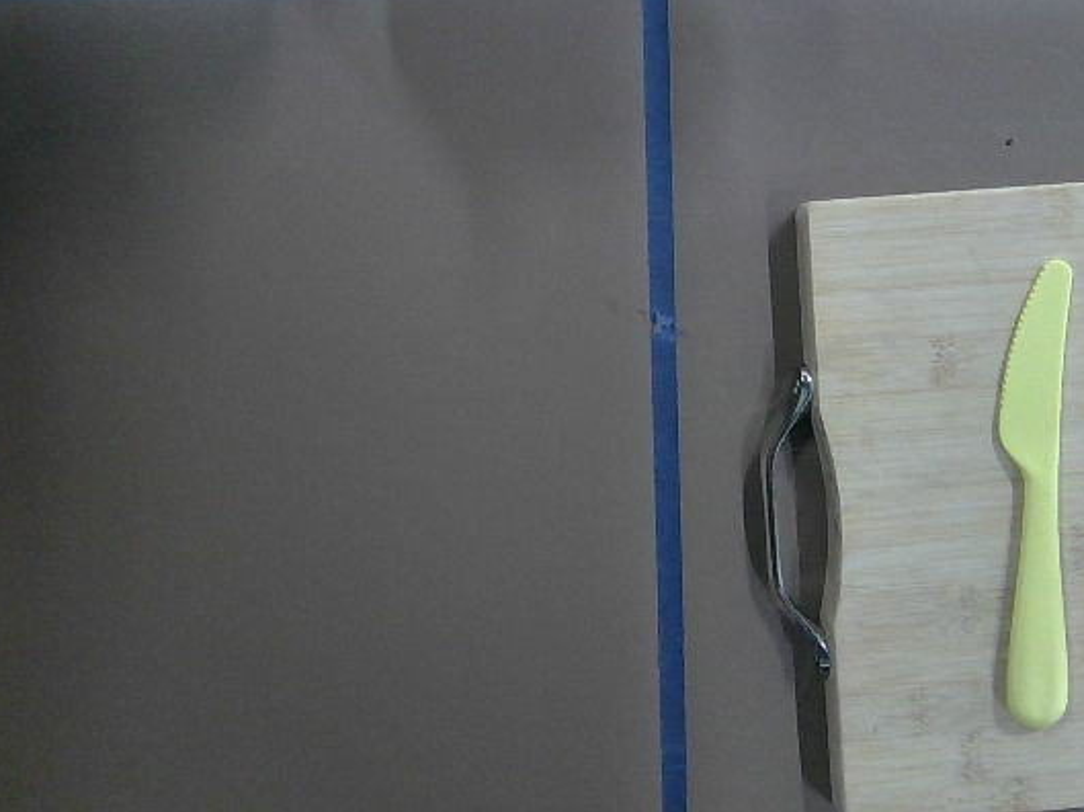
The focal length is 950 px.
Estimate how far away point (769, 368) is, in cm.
36.9
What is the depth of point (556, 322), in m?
0.37
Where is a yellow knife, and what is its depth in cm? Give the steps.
Pixel: (1035, 357)
Edges: (1031, 726), (1035, 279)
Span in the image = sqrt((1035 - 1031)^2 + (726 - 279)^2) = 447 px
Physical span ≈ 16.9 cm
Depth = focal length * physical span / span in the image = 950 * 16.9 / 447 = 35.9 cm
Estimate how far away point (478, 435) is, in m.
0.36
